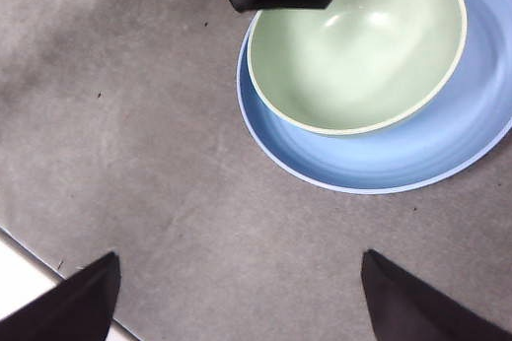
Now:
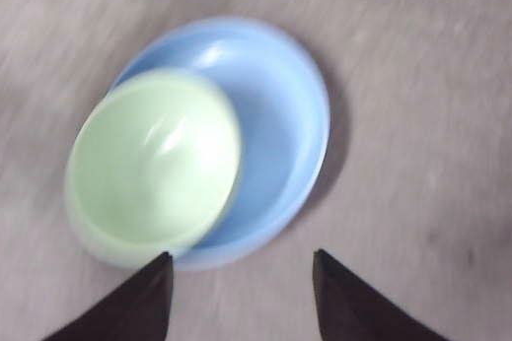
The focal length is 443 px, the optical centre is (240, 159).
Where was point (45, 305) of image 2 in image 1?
[67, 169]
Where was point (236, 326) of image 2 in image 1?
[235, 174]
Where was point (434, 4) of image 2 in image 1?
out of view
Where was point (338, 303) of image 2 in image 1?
on the gripper
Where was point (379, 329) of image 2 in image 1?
on the gripper
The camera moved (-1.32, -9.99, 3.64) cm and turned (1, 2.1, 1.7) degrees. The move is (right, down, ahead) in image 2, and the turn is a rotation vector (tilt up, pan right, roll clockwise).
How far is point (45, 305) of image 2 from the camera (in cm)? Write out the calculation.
In image 1: (67, 169)
Lens distortion: small
Without the rotation = (67, 169) rotated by (-1, -2.1, -1.7) degrees = (48, 182)
Disparity in y = 182 − 305 = -123 px
Pixels from centre = 182 − 159 = 23 px
Depth = (focal length × move down − pixels from centre × move ahead) / disparity = (443 × (-9.99) − 23 × 3.64) / (-123) = (-4425.57 − 83.72) / (-123) = -4509.29 / (-123) = 36.7 cm
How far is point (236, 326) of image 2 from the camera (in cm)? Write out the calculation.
In image 1: (235, 174)
Lens distortion: small
Without the rotation = (235, 174) rotated by (-1, -2.1, -1.7) degrees = (219, 182)
Disparity in y = 182 − 326 = -144 px
Pixels from centre = 182 − 159 = 23 px
Depth = (focal length × move down − pixels from centre × move ahead) / disparity = (443 × (-9.99) − 23 × 3.64) / (-144) = (-4425.57 − 83.72) / (-144) = -4509.29 / (-144) = 31.3 cm
